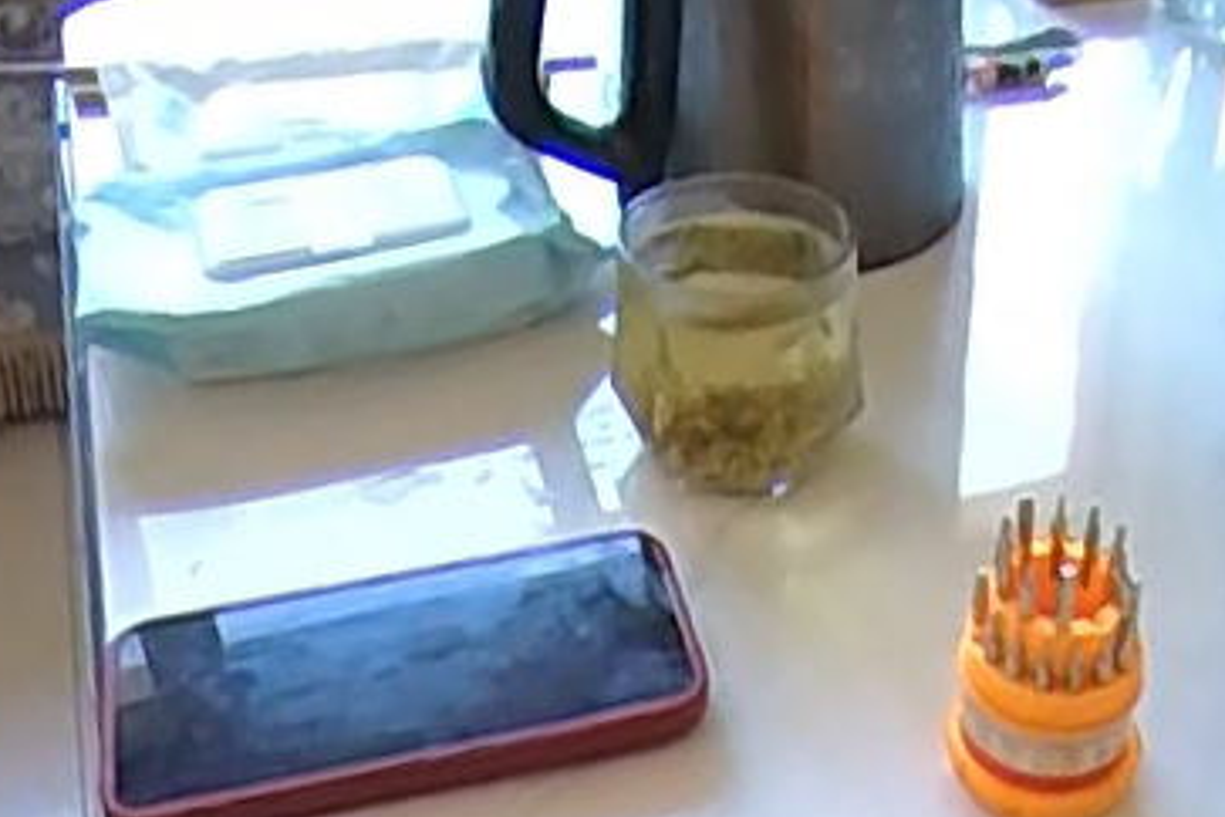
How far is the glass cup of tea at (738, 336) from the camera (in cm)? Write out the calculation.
Edges: (736, 175), (736, 495)
True span: about 10.5 cm
Apparent span = 495 - 175 = 320 px
Focal length: about 1880 px
Distance = focal length * true span / apparent span = 1880 * 10.5 / 320 = 61.7 cm
